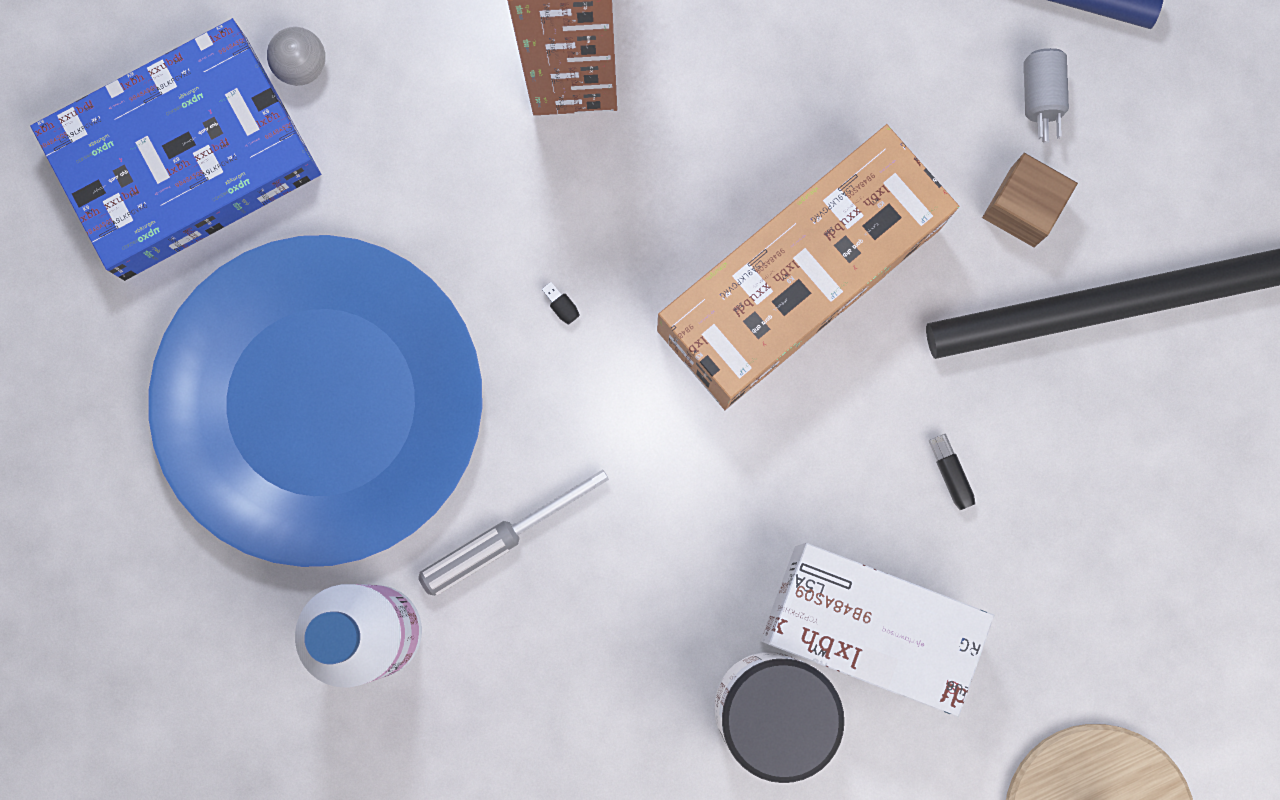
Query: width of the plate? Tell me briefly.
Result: 223 mm, roughly.
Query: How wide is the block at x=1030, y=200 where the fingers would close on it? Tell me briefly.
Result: About 43 mm.
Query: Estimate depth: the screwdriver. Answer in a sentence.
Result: Its depth is about 1061 mm.
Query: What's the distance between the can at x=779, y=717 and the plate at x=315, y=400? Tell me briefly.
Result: 382 mm or so.
